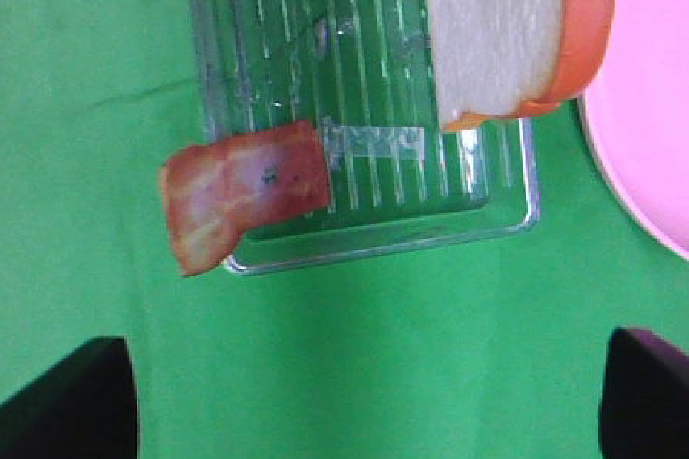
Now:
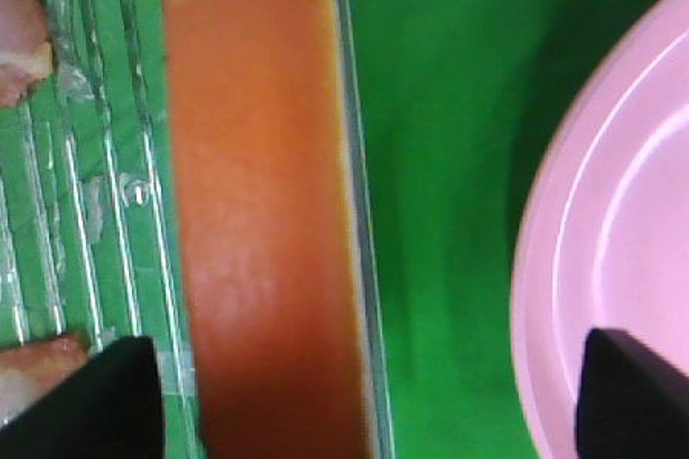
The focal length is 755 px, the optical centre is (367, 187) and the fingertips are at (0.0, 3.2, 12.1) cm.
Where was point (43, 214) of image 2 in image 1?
[288, 44]
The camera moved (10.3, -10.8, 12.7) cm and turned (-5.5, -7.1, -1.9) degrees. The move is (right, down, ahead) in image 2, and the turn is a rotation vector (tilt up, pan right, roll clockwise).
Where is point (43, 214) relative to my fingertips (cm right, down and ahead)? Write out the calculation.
In image 1: (288, 44)
Lens distortion: small
With the camera's turn undone = (288, 44) rotated by (5.5, 7.1, 1.9) degrees = (387, -33)
Disparity in x = 387 - 43 = 344 px
Pixels from centre = 387 - 367 = 20 px
Depth = (focal length * move right - pixels from centre * move ahead) / disparity = (755 * 10.3 - 20 * 12.7) / 344 = (7776.5 - 254) / 344 = 7522.5 / 344 = 21.9 cm
Right of the camera = (x - centre x) * depth / focal length = (43 - 367) * 21.9 / 755 = -9.4 cm
Down from the camera = (y - centre y) * depth / focal length = (214 - 187) * 21.9 / 755 = 0.8 cm
From the fingertips = (right, down, depth) - fingertips = (-9.4, 0.8, 21.9) - (0.0, 3.2, 12.1) = (-9.4, -2.4, 9.8) cm
Would the fingertips close on that exact spot? no
